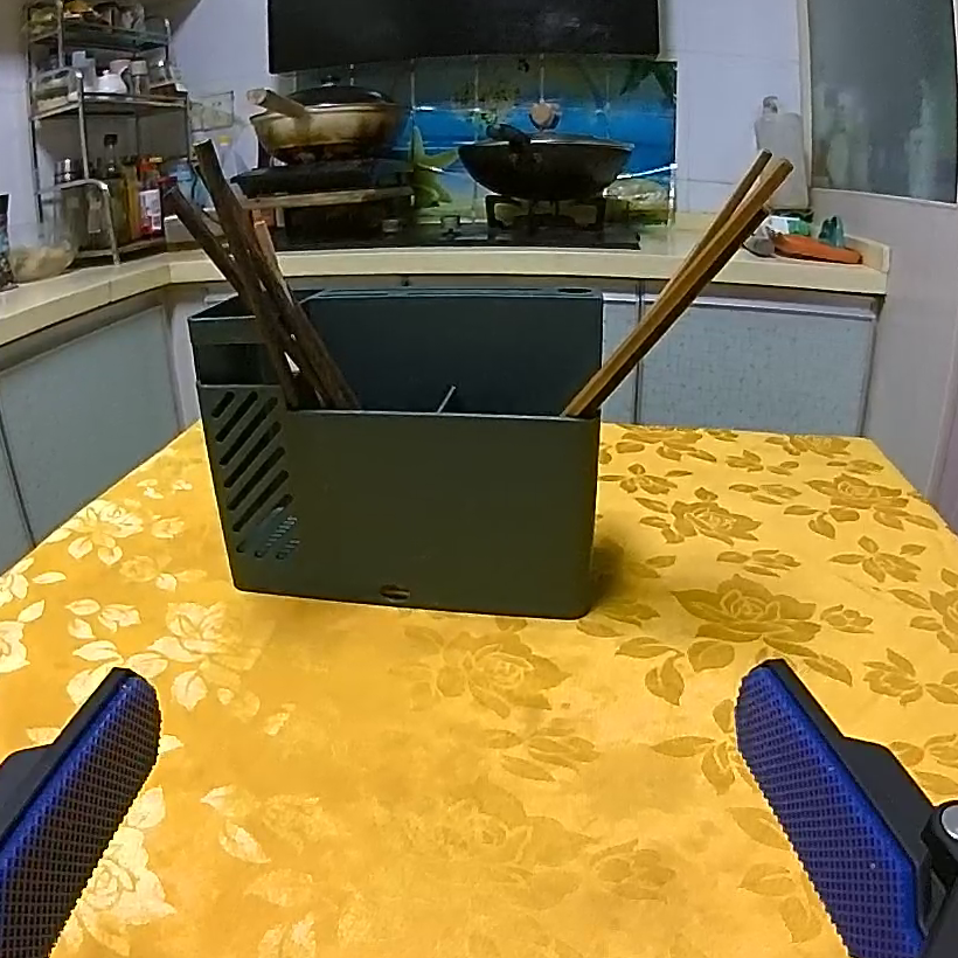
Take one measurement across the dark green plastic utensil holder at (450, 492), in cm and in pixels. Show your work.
True size ~ 17.1 cm
Opposite edges: (393, 604), (397, 289)
Size in pixels = sqrt((397 - 393)**2 + (604 - 289)**2) = 315 px
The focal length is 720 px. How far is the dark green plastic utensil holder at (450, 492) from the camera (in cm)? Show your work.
Distance from the camera = focal length * true size / size in pixels = 720 * 17.1 / 315 = 39.1 cm
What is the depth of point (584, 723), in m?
0.30
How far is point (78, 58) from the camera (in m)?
1.14
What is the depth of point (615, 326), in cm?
105.9
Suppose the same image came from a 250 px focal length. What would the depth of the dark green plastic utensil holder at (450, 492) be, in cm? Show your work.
Distance from the camera = focal length * true size / size in pixels = 250 * 17.1 / 315 = 13.6 cm
